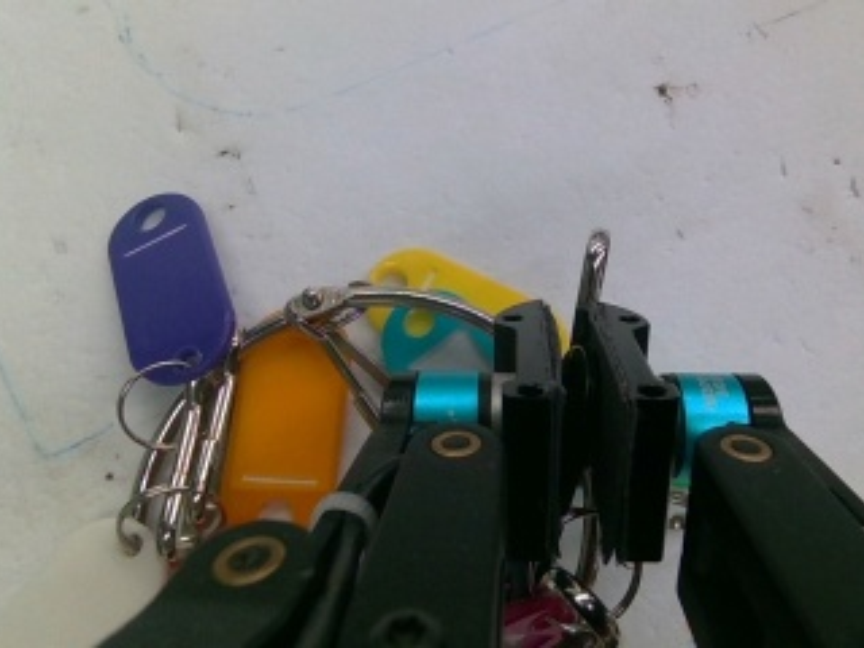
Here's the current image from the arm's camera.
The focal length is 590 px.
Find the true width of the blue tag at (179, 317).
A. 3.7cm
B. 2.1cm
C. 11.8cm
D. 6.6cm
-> B
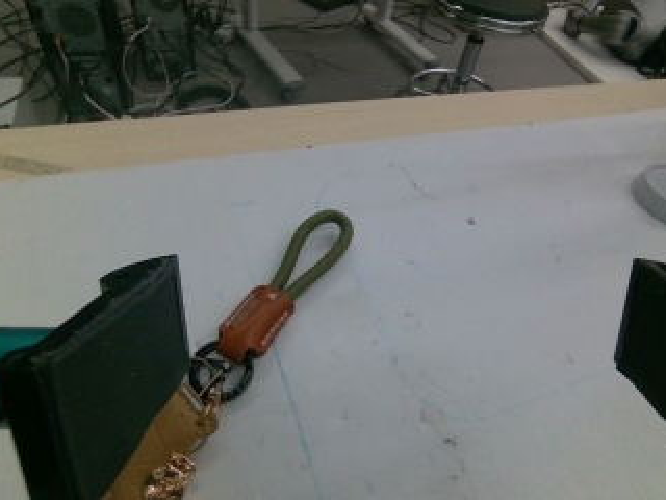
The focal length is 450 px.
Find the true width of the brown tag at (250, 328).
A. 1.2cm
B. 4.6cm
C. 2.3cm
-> C
